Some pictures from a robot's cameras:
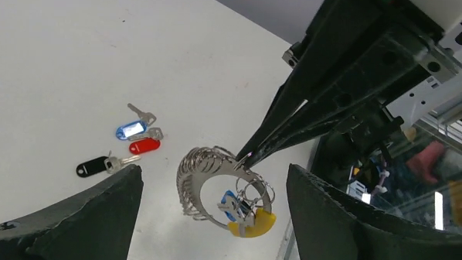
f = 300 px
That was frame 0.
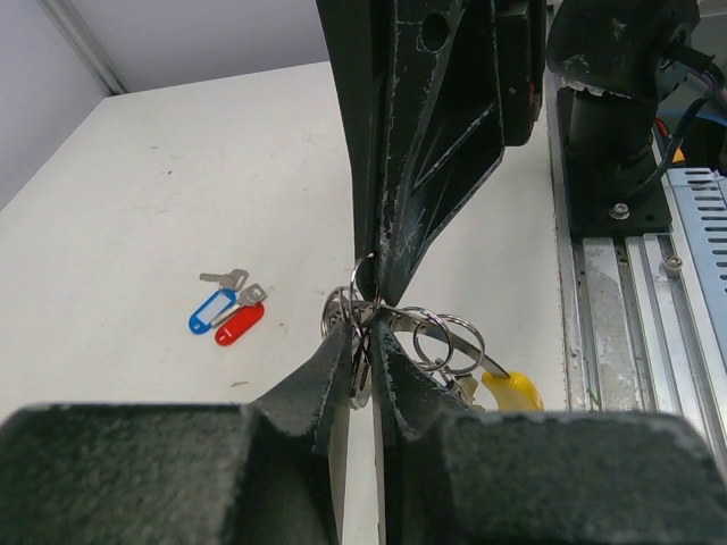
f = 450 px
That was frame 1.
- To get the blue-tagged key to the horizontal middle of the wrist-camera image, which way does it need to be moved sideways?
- Right.
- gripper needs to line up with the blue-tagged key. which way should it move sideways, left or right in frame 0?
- Left.
